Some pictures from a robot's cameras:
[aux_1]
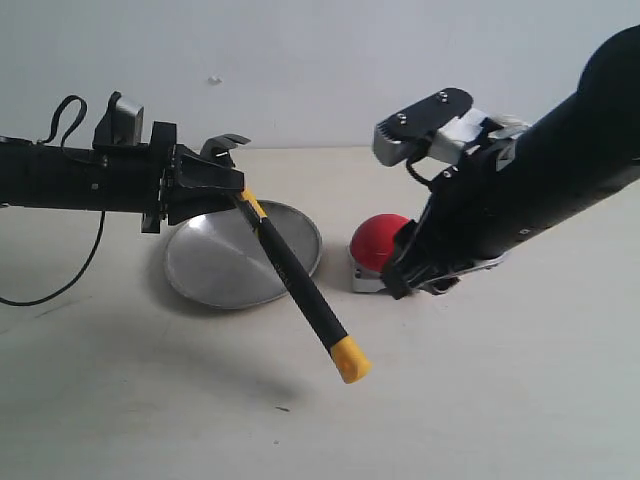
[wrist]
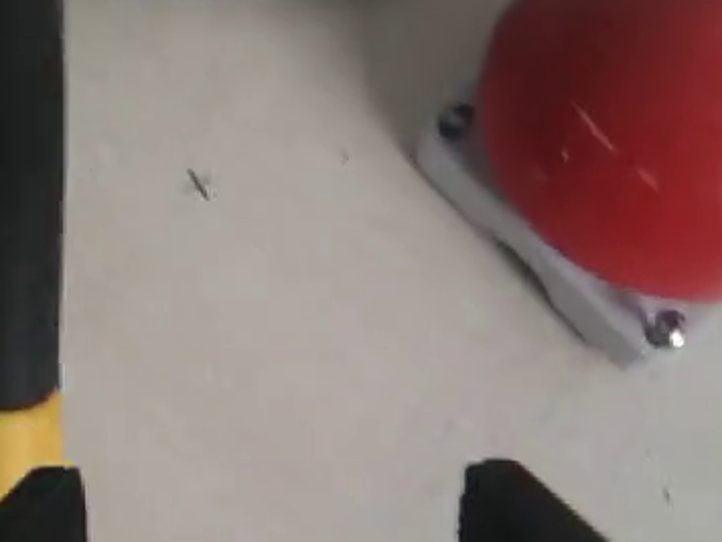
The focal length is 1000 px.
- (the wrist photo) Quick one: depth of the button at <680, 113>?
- around 21.8 cm
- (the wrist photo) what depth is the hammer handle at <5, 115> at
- around 17.6 cm
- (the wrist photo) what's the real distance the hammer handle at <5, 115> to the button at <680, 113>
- around 13.8 cm
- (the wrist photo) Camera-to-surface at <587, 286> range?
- around 25.1 cm
